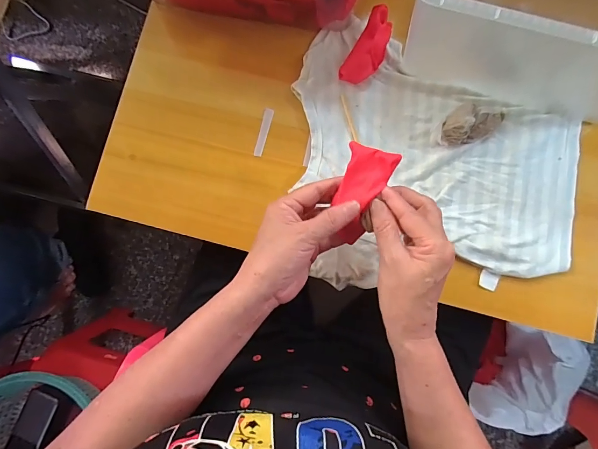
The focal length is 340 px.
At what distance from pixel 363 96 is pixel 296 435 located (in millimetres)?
357

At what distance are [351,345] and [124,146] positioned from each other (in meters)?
0.379

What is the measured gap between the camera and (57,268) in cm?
63.3

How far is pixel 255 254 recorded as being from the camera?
11.97 inches

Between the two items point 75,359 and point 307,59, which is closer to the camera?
point 307,59

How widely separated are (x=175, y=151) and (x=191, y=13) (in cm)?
18.6

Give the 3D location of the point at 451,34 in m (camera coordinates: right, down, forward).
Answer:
(0.182, -0.227, 0.412)

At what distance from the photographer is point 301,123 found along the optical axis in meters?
0.413

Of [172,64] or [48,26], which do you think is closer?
[172,64]

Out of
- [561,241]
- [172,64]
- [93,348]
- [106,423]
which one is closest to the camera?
[106,423]

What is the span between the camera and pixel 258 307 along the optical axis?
303mm

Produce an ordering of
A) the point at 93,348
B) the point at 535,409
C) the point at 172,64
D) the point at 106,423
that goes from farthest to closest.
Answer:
the point at 93,348 → the point at 535,409 → the point at 172,64 → the point at 106,423

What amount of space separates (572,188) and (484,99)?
144mm

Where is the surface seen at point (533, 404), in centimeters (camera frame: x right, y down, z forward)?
(42.2, 32.3, 61.9)

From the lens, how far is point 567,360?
24.91 inches

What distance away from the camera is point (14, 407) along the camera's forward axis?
1.867ft

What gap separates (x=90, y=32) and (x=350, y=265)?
3.581 ft

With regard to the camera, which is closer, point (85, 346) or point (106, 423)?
point (106, 423)

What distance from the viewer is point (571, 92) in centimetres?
40.1

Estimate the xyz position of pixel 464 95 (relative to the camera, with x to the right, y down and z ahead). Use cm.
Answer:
(19.5, -15.2, 40.6)

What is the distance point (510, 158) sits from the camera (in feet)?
1.311

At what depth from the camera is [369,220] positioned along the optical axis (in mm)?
317

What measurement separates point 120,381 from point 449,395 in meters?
0.292
